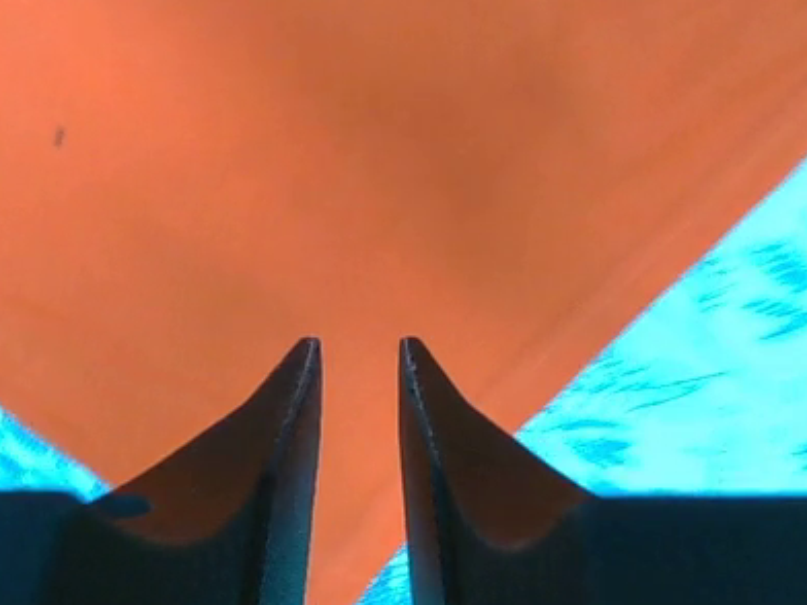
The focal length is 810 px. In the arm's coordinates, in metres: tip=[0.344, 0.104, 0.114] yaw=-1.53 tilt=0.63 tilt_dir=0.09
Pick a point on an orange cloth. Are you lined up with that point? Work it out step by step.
Orange cloth: pixel (147, 66)
Going straight down, the gripper lands at: (373, 238)
Gap right in the picture ≈ -0.065 m
Gap up in the picture ≈ 0.050 m
Picture right, in the arm's axes = (cos(yaw), sin(yaw)) = (cos(-1.53), sin(-1.53)) = (0.041, -0.999)
Picture up, in the arm's axes = (-sin(yaw), cos(yaw)) = (0.999, 0.041)
Move = gap right × picture right + gap up × picture up = -0.065 × (0.041, -0.999) + 0.050 × (0.999, 0.041) = (0.047, 0.067) m
Goal = tip + move = (0.344, 0.104) + (0.047, 0.067) = (0.391, 0.171) m
Distance to move = √(0.047² + 0.067²) = 0.082 m
Lined up (within 0.02 m)? 0.082 ≥ 0.02, so no
